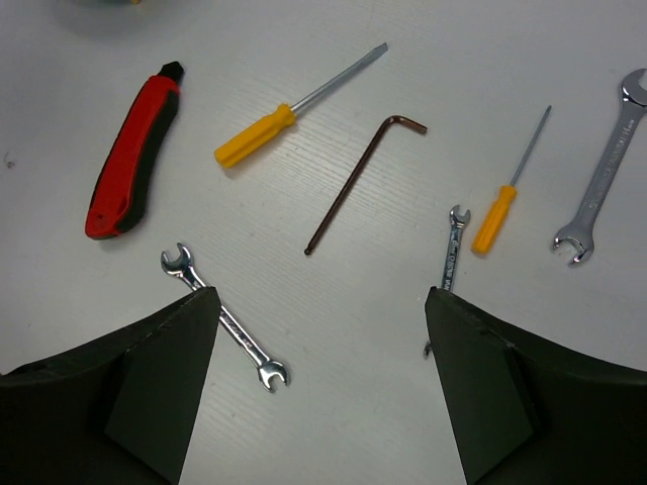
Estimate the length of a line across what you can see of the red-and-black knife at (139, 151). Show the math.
Real span ≈ 3.2 cm
Edge pixels: (114, 143), (155, 156)
Apparent span = √((155 − 114)² + (156 − 143)²) = 43 px
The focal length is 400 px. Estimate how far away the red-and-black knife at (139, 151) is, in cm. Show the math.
Distance from the camera = focal length × real span / apparent span = 400 × 3.2 / 43 = 29.8 cm
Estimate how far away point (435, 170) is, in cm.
28.7
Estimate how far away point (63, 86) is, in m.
0.35
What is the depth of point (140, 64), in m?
0.34
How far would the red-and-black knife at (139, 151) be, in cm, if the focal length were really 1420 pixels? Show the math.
Distance from the camera = focal length × real span / apparent span = 1420 × 3.2 / 43 = 105.7 cm
